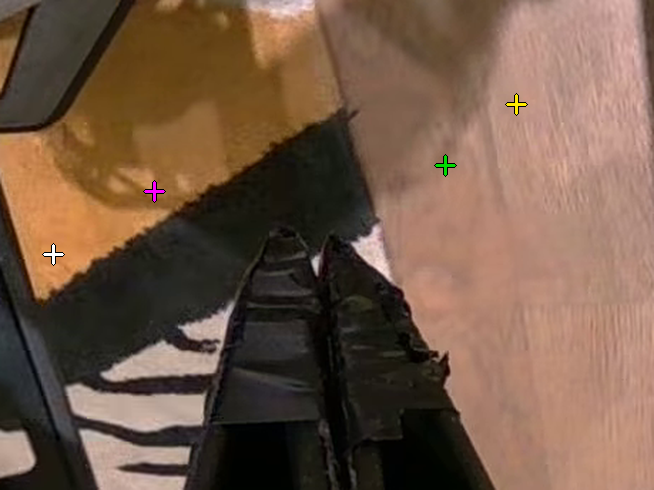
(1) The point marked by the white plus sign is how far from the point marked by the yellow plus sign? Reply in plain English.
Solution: Roughly 0.386 metres.
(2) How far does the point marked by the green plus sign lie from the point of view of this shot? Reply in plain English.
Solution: Around 0.623 metres.
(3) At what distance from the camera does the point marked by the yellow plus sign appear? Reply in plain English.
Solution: The depth is 0.593 metres.
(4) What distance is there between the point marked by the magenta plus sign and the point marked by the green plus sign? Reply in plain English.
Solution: Just about 0.217 metres.
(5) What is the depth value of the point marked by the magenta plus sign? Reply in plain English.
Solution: The camera is 0.689 metres from the point marked by the magenta plus sign.
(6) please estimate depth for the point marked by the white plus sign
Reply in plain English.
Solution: Roughly 0.745 metres.
